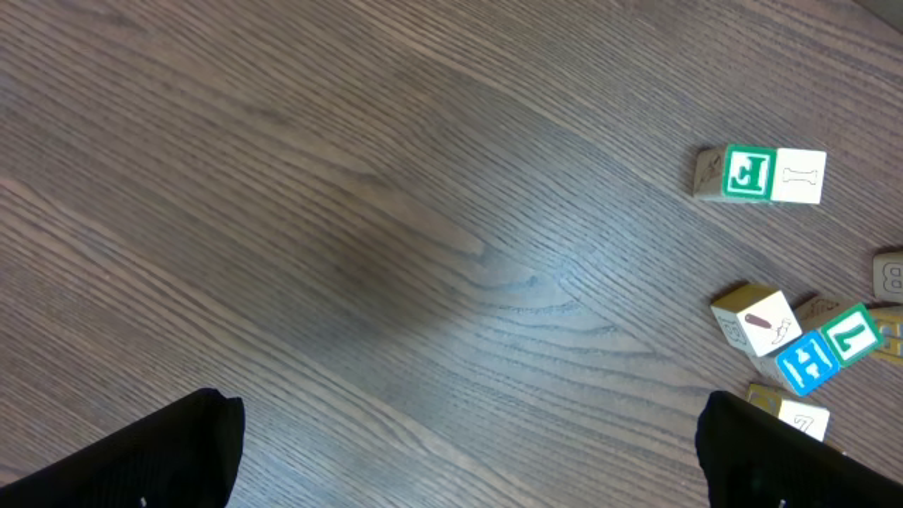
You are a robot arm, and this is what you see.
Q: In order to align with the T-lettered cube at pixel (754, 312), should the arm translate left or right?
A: right
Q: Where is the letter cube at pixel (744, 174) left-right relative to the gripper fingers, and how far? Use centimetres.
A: 16.8 cm right
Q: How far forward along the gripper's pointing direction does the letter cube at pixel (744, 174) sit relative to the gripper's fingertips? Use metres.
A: about 0.187 m
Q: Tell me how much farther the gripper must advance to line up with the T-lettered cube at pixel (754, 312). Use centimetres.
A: about 15.7 cm
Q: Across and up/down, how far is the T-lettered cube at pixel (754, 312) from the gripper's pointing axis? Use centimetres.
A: 17.9 cm right; 7.7 cm down
